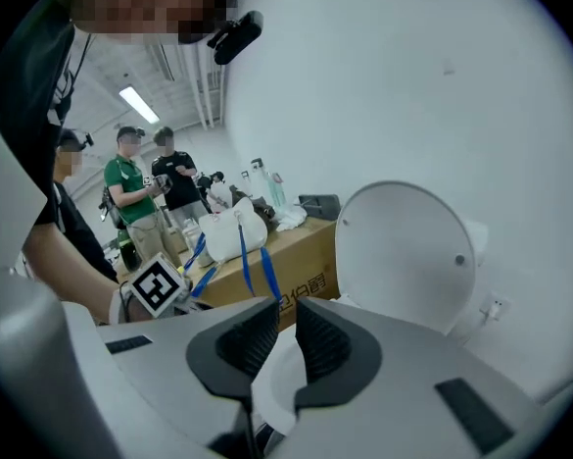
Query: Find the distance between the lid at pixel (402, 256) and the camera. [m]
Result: That's 0.271 meters.
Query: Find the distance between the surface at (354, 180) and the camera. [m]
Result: That's 0.598 meters.
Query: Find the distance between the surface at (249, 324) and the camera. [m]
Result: That's 0.074 meters.
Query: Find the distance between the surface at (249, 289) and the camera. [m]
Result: That's 0.497 meters.
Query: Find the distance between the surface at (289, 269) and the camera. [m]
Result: That's 0.549 meters.
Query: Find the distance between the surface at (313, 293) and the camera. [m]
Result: That's 0.633 meters.
